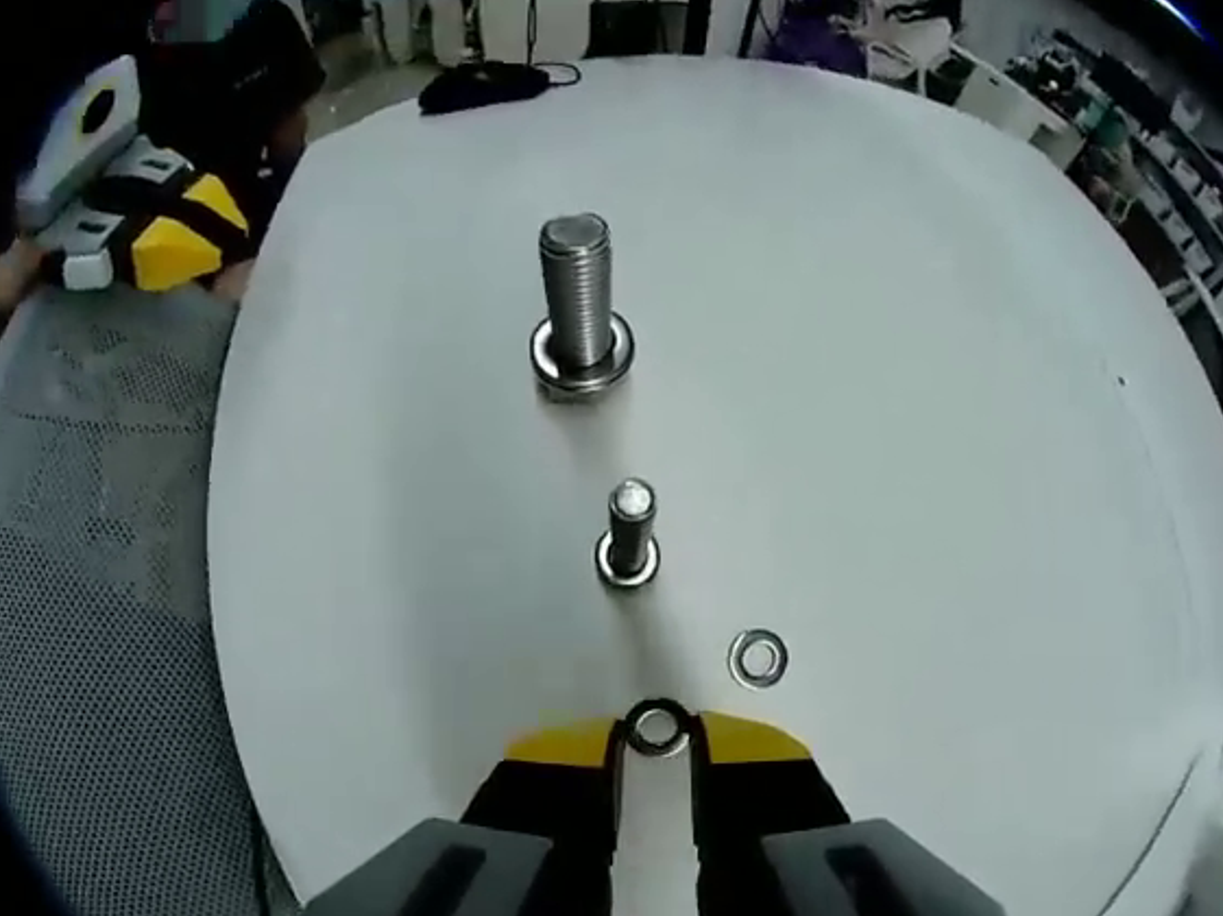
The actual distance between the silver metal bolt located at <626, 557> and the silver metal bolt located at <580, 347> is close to 6.9 cm.
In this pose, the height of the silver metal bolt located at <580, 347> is 6.9 cm.
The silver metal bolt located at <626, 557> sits 12.1 cm from the camera.
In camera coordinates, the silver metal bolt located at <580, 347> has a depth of 14.0 cm.
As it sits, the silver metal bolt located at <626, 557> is 6.2 cm tall.
